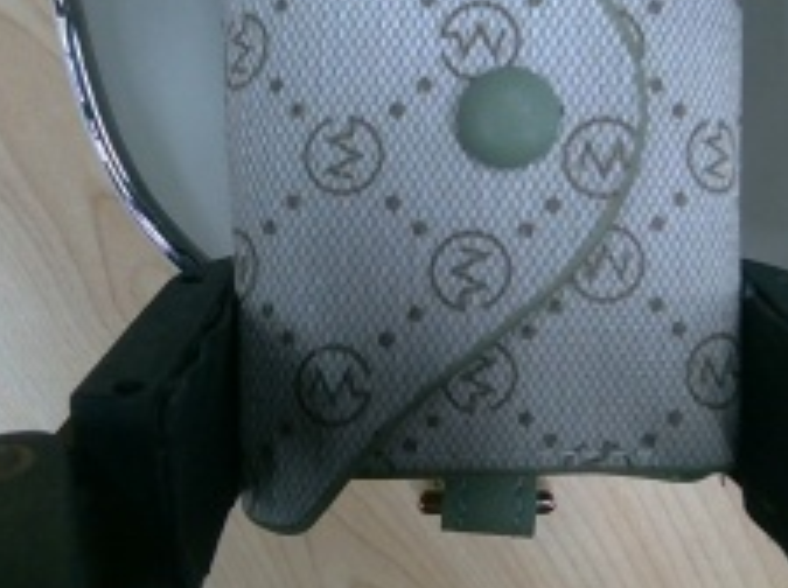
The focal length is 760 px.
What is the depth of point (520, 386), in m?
0.082
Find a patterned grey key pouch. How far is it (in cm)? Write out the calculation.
Pixel: (485, 5)
Opposite edges: (236, 185), (733, 185)
Size in the image = 733 - 236 = 497 px
Physical size ≈ 5.3 cm
Depth = focal length × physical size / size in the image = 760 × 5.3 / 497 = 8.1 cm
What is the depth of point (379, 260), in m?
0.081
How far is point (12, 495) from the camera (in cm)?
6.1
